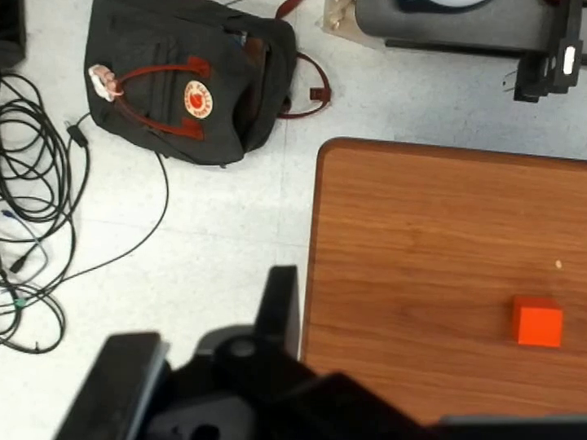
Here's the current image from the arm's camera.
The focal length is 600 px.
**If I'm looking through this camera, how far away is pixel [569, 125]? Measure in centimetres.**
around 117.4 centimetres

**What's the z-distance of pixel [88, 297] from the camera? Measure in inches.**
around 59.1 inches

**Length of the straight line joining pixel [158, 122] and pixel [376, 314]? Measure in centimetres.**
around 82.0 centimetres

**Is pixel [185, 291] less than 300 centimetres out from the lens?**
yep

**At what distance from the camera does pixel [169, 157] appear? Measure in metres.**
around 1.390 metres

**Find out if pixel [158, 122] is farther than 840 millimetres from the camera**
yep

